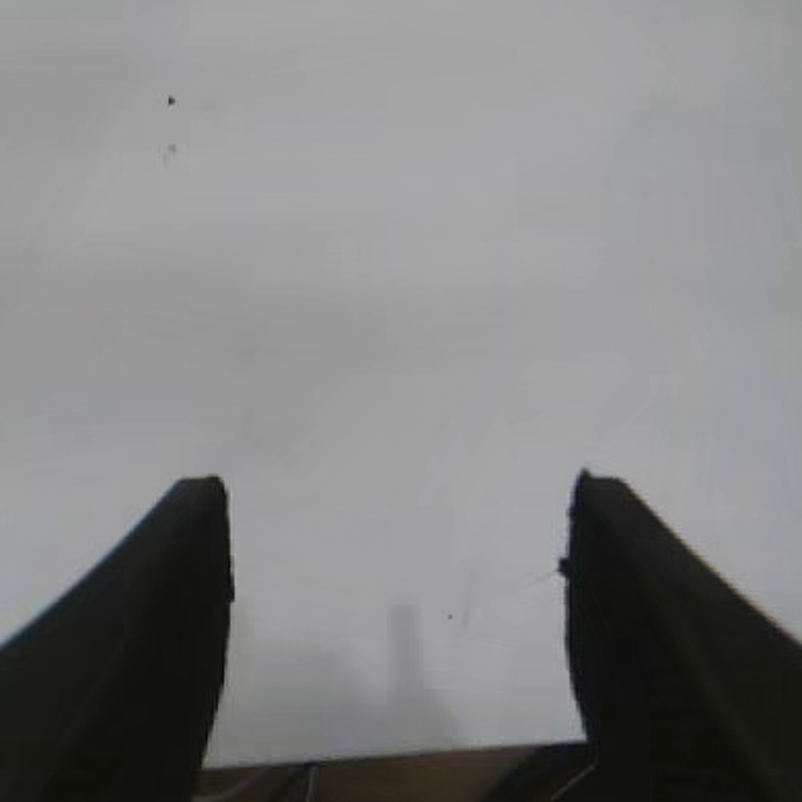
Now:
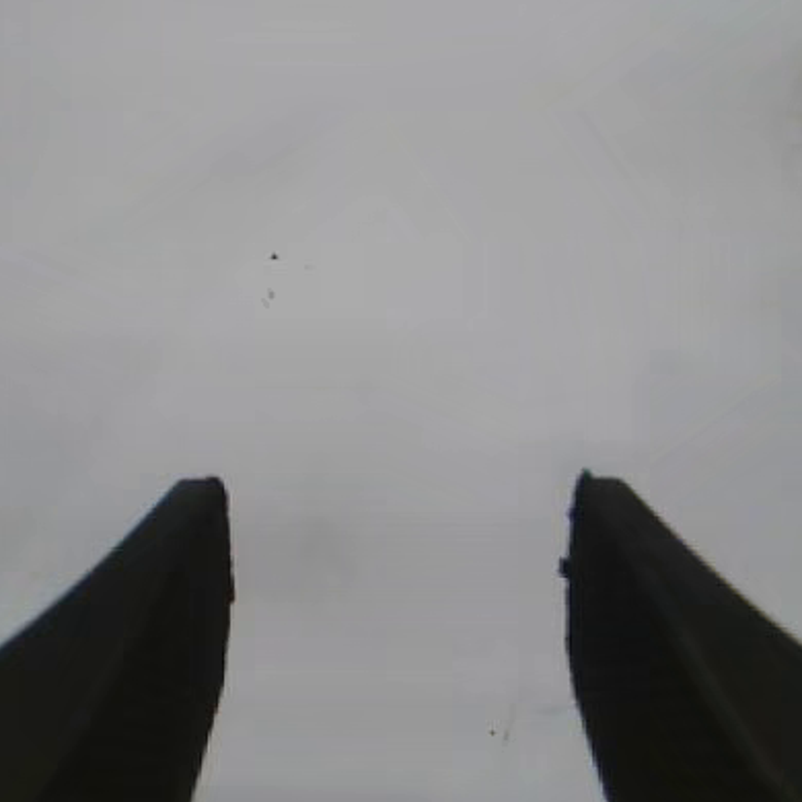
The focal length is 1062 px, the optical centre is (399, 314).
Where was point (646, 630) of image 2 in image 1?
on the gripper
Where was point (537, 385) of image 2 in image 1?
[485, 235]
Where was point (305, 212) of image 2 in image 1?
[211, 36]
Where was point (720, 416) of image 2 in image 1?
[685, 259]
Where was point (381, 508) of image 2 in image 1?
[321, 388]
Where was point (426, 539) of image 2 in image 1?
[372, 420]
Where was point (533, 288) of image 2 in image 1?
[477, 118]
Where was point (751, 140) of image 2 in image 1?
out of view
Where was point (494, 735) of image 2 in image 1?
[452, 621]
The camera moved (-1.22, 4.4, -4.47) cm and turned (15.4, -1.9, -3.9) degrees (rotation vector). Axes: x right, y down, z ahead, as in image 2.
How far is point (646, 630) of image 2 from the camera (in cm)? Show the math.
Same point in image 1: it moves with the camera, so can't triangulate
Depth ≈ 9.2 cm
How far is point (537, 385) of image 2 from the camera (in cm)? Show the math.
Same point in image 1: (485, 235)
Lens distortion: small
Corrected for the turn = (485, 235) rotated by (-15.4, 1.9, 3.9) degrees = (518, 531)
Shift in y = 531 - 385 = 146 px
Pixels from centre = 531 - 314 = 217 px
Depth = (focal length * move down - pixels from centre * move ahead) / shift = (1062 * 4.4 - 217 * (-4.47)) / 146 = (4672.8 - (-969.99)) / 146 = 5642.79 / 146 = 38.6 cm
